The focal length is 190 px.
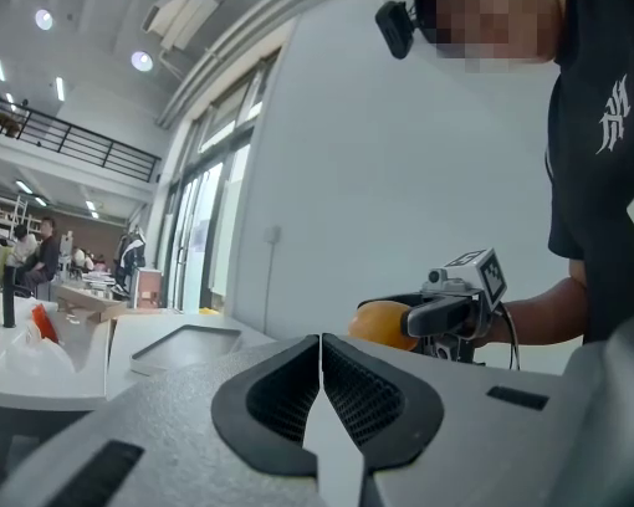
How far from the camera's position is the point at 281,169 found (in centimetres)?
105.7

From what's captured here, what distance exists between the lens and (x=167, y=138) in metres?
3.862

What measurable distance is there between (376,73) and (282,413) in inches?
52.94

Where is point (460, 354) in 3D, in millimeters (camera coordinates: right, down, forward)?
(182, 131, 191)

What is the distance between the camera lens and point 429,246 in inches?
23.34

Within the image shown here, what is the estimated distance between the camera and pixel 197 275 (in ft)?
6.730

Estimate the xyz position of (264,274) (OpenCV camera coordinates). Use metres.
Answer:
(-0.293, 0.116, 1.017)

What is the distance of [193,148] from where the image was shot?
3230mm

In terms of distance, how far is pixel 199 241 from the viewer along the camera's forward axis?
212.9 cm

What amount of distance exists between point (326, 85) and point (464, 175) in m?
1.047

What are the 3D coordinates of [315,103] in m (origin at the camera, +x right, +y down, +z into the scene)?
(-0.007, -0.956, 0.991)

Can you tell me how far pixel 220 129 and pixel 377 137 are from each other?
11.243ft

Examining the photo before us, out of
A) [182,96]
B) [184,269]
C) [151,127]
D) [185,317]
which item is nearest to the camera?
[185,317]

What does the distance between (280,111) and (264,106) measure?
280 millimetres

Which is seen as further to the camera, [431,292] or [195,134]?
[195,134]

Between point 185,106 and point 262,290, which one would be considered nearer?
point 262,290

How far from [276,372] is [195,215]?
2875 mm

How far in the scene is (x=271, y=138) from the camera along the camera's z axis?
117.2cm

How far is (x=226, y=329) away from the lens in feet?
2.374

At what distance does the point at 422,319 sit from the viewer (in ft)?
0.524

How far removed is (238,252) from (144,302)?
2752 mm

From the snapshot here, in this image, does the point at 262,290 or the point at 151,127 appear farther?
the point at 151,127

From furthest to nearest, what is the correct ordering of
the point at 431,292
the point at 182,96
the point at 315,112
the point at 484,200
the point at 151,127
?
the point at 151,127
the point at 182,96
the point at 315,112
the point at 484,200
the point at 431,292
